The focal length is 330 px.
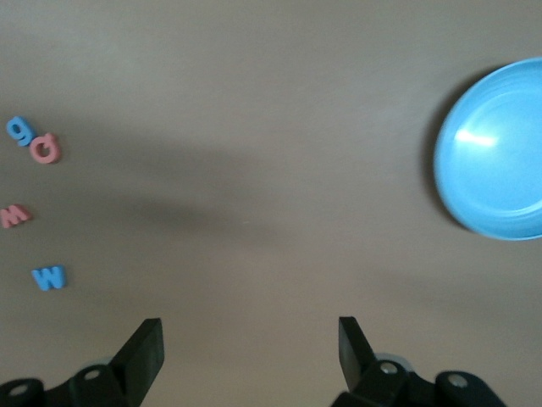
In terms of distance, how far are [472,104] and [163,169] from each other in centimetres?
36.5

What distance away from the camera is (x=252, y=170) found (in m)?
0.399

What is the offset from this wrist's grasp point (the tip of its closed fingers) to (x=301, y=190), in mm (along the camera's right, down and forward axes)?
(45, -78, 238)

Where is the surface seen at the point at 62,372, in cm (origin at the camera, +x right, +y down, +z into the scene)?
(-31.1, 24.8, 47.9)

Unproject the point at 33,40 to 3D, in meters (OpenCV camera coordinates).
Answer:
(-0.279, -0.192, 0.378)

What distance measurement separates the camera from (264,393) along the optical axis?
1.540ft

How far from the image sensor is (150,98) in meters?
0.387

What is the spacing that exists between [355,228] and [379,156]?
92 mm

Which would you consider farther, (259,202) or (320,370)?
(320,370)

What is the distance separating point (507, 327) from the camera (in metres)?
0.428

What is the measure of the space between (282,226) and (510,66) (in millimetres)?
299

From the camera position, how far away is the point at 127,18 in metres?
0.368

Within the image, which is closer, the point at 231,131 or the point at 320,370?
the point at 231,131

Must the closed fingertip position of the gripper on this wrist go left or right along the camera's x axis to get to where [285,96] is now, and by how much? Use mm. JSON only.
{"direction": "right", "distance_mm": 26}

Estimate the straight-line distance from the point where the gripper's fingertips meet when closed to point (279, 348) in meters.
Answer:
0.320

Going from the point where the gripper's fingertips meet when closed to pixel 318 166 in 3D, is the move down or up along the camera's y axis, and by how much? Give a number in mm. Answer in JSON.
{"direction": "up", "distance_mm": 106}

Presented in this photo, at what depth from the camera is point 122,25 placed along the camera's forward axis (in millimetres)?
370

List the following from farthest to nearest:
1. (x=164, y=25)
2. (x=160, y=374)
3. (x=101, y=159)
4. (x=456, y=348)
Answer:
(x=160, y=374) > (x=456, y=348) > (x=101, y=159) > (x=164, y=25)

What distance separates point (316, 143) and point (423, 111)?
5.00 inches

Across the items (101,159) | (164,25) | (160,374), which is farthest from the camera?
(160,374)

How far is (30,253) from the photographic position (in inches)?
17.26

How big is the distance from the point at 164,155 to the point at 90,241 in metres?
0.157

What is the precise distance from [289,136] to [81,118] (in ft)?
0.831

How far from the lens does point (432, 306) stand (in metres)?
0.426

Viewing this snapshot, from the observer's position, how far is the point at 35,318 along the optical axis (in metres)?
0.461

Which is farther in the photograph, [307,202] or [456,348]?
[456,348]

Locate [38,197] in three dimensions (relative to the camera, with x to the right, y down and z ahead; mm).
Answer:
(-303, -9, 420)
